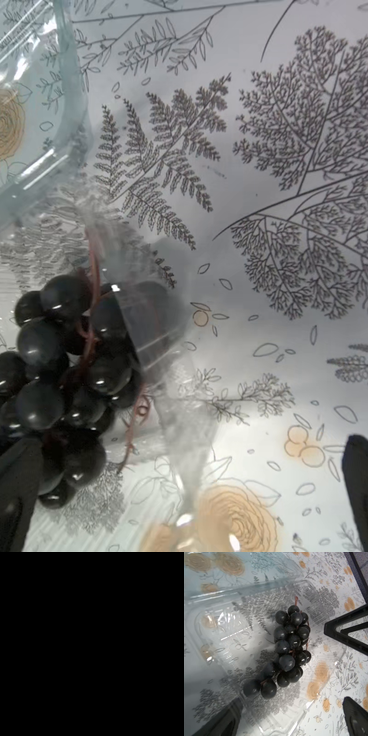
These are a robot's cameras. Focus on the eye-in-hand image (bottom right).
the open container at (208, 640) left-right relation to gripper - left
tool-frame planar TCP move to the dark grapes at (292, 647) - right 0.2 cm, then up 1.8 cm
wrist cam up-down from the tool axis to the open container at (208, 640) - up 3.4 cm
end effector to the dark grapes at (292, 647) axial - 6.4 cm
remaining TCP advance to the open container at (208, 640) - 4.9 cm
